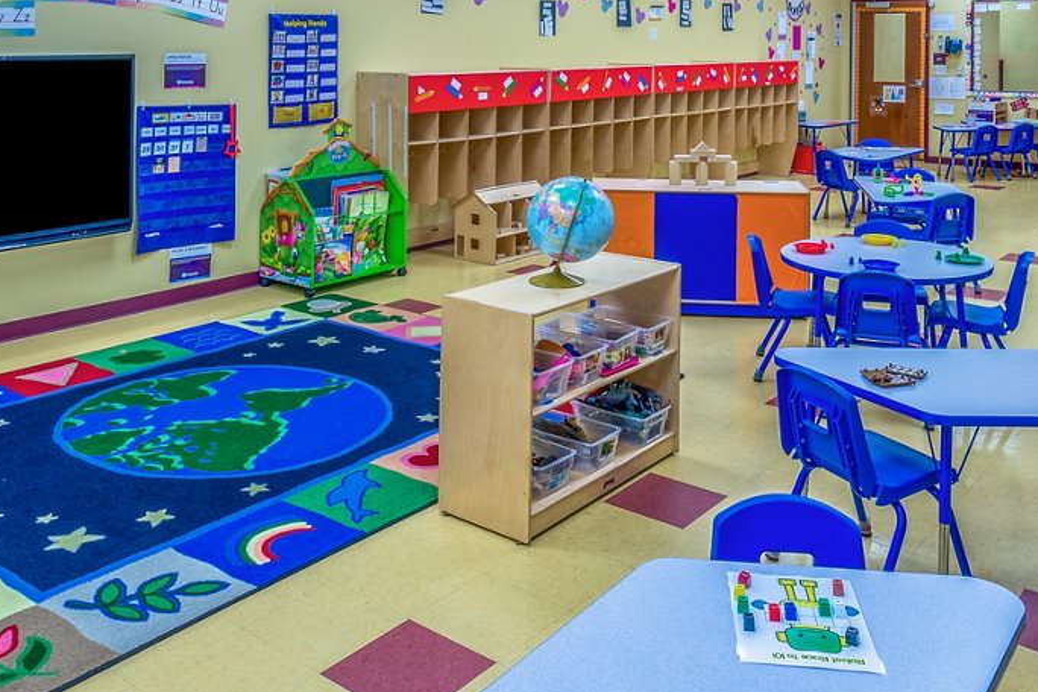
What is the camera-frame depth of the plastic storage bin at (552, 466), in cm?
407.0
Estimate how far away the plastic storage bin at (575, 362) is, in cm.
422.7
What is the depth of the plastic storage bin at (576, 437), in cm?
434.8
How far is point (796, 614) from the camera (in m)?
1.882
